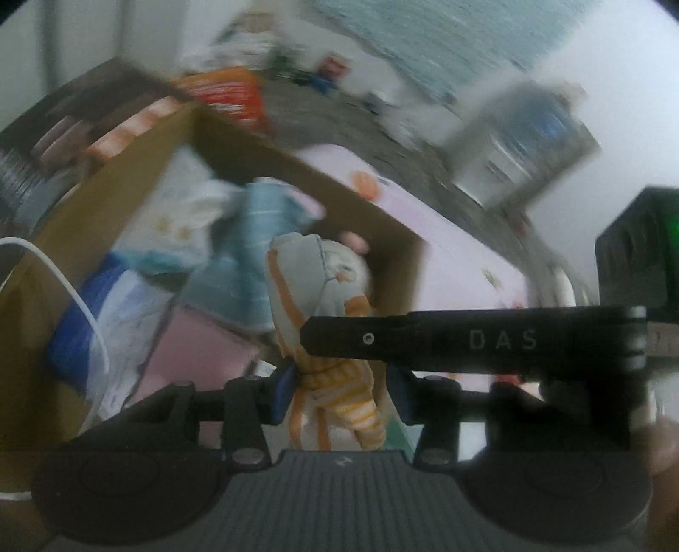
What's the camera's distance to the open cardboard box at pixel (127, 178)? 0.21 m
distance from camera to point (317, 47)? 1.36 m
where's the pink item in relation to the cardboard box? inside the box
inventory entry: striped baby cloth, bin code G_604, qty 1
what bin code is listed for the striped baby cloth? the bin code listed is G_604.
How far off is the open cardboard box at pixel (127, 178) from point (600, 192)? 2.26 m
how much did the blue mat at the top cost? i can't tell what it cost from a photo.
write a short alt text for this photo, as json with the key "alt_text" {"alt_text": "a black gripper holding a striped piece of cloth over an open container of assorted items"}
